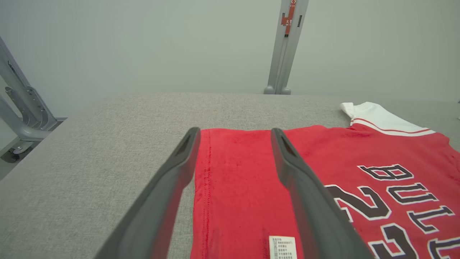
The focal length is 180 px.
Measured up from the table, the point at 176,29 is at 3 in.
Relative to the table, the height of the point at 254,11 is 5 in.
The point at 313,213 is 5 in above the table.
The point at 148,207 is 5 in above the table.
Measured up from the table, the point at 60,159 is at 0 in.
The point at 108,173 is 0 in above the table.
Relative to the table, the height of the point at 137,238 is 5 in.
